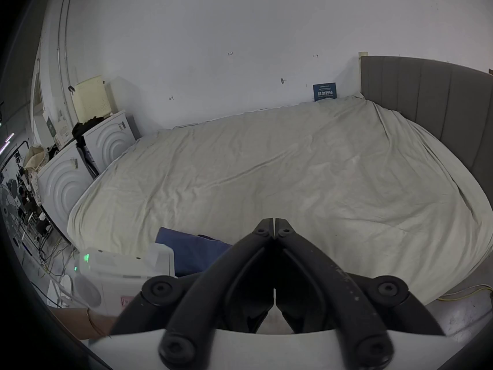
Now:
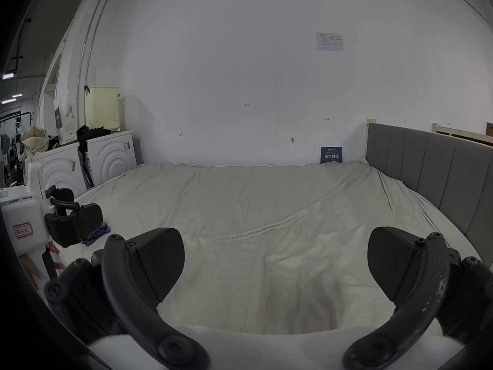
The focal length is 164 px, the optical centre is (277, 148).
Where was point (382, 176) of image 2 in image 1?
[378, 107]
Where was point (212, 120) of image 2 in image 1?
[198, 76]
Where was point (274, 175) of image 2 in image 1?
[267, 117]
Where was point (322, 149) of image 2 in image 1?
[315, 87]
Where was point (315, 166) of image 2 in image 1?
[308, 104]
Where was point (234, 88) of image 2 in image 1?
[214, 39]
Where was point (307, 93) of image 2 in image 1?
[291, 31]
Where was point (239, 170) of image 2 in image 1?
[232, 119]
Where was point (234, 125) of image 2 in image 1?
[221, 76]
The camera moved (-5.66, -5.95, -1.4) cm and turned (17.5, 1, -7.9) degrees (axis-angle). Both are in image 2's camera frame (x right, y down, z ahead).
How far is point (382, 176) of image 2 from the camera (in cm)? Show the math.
Match in image 1: (378, 107)
Lens distortion: too large to triangulate
Estimated depth ≈ 78.9 cm
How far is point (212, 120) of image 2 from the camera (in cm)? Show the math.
Match in image 1: (198, 76)
Lens distortion: too large to triangulate
Estimated depth ≈ 126.4 cm
